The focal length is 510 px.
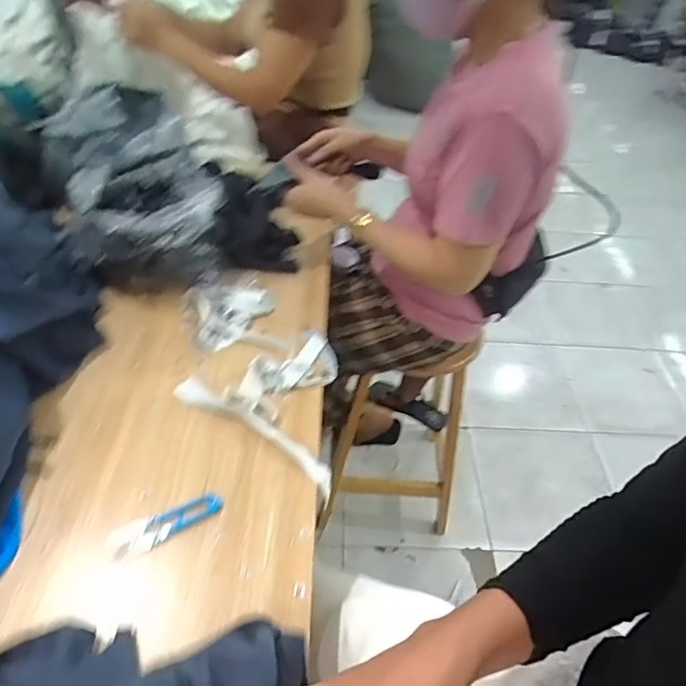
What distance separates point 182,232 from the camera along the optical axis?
788mm

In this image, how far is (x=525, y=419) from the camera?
73.22 inches

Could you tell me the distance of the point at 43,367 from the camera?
2.170 ft

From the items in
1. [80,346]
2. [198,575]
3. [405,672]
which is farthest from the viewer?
[80,346]

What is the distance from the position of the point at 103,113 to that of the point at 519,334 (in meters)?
2.073

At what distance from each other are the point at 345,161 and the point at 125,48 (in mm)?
624

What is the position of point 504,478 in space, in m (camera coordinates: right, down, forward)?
(0.507, 0.426, 1.602)

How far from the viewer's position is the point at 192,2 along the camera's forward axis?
1.587m

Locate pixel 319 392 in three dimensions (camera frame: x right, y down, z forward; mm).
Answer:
(-33, 69, 712)

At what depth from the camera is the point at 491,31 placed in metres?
0.728

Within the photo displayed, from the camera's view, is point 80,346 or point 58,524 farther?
point 80,346

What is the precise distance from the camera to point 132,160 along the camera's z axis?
0.891m

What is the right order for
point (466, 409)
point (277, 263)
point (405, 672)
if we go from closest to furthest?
point (405, 672) < point (277, 263) < point (466, 409)

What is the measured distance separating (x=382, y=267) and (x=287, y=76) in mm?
624

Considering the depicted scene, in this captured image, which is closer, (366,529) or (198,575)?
(198,575)

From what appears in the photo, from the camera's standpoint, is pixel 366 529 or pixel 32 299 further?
pixel 366 529

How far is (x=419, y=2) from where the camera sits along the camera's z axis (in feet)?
2.317

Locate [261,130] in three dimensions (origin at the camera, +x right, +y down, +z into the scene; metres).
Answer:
(-0.208, -0.539, 1.298)

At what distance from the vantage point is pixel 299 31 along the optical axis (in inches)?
42.73

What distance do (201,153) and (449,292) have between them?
0.784 meters

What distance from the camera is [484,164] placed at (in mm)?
669

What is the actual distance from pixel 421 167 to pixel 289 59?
60.2 centimetres

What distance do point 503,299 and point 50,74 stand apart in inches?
54.37
